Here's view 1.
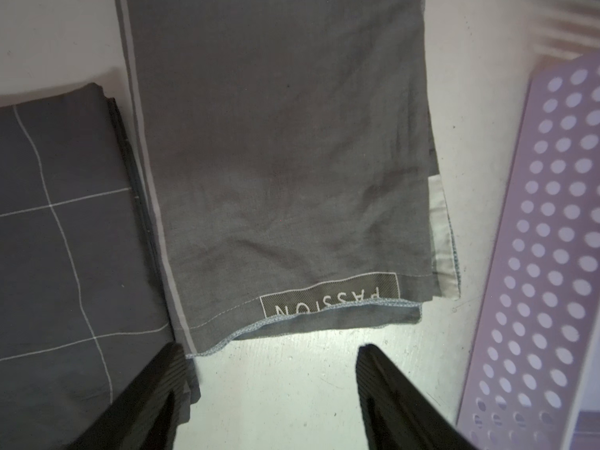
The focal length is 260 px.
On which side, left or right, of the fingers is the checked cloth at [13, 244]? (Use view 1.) Left
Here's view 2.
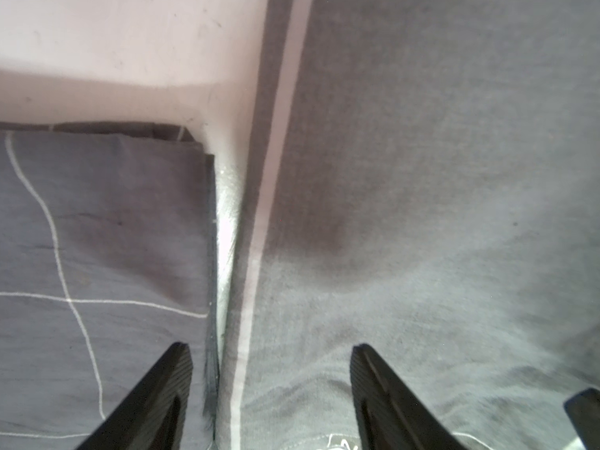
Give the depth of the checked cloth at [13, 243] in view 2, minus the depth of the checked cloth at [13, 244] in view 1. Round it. -9 centimetres
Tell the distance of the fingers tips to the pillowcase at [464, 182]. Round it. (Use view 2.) 9 centimetres
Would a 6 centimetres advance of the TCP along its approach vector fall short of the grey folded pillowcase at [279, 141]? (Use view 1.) Yes
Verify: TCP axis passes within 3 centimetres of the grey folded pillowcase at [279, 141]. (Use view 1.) No
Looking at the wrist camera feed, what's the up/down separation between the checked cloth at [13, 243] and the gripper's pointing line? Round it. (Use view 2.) Up 3 centimetres
